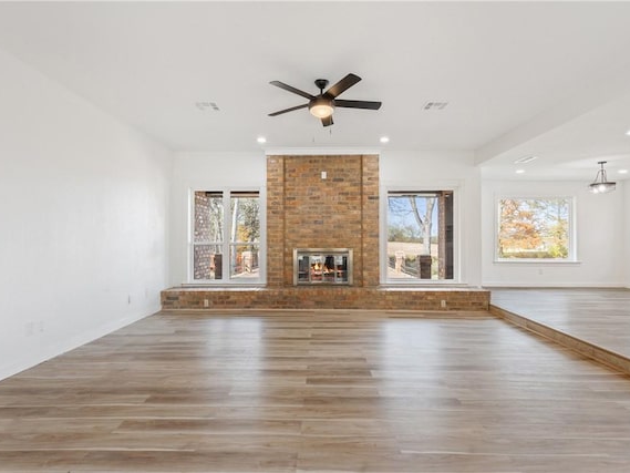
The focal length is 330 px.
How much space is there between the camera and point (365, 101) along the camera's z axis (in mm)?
3493

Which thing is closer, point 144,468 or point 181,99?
point 144,468

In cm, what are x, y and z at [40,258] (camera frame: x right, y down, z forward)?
(-265, 21, 322)

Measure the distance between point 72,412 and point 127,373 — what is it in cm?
65

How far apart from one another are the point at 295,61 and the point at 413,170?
3.75 metres

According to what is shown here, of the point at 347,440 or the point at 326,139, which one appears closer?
the point at 347,440

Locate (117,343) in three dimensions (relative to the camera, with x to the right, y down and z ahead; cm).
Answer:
(-226, 124, 381)

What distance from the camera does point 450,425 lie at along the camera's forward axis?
2.09 metres

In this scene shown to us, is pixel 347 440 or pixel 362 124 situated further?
pixel 362 124

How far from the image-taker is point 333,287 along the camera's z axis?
5.77m

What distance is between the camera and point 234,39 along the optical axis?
2.55 metres

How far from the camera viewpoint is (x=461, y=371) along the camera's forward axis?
2.92 m

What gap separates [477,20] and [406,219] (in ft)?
13.7

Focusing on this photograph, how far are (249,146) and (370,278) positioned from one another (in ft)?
10.3

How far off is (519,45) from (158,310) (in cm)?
584

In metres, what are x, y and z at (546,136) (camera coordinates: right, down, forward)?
(2.98, -1.28, 4.11)

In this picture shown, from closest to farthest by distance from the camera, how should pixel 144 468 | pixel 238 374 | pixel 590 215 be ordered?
pixel 144 468 → pixel 238 374 → pixel 590 215

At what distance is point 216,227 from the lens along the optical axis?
20.6 feet

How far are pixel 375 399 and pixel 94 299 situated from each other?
11.5 ft

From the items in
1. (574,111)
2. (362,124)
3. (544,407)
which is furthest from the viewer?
(362,124)

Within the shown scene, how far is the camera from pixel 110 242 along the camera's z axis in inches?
169

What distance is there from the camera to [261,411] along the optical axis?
228 cm

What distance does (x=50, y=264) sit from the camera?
334 cm
